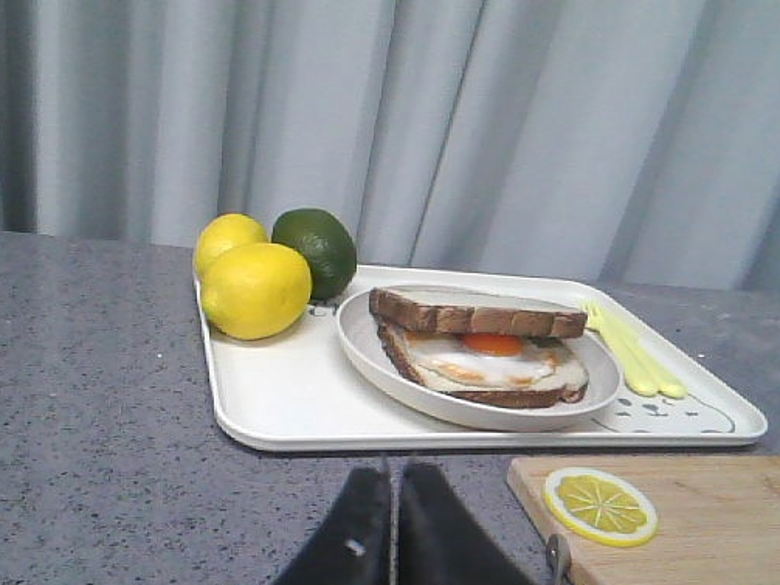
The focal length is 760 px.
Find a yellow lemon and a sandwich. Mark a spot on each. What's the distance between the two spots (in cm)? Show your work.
Yellow lemon: at (258, 286), depth ≈ 49.3 cm
Sandwich: at (478, 348), depth ≈ 50.4 cm
Difference across the image ≈ 15.0 cm
Depth difference = 50.4 − 49.3 = 1.1 cm
Total distance = √(difference across the image² + depth difference²) = √(15.0² + 1.1²) = 15.0 cm
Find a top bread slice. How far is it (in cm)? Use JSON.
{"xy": [419, 309], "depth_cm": 47.9}
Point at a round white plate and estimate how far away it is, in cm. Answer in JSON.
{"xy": [354, 321], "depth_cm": 55.4}
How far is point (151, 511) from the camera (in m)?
0.351
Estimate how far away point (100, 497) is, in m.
0.354
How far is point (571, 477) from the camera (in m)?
0.409
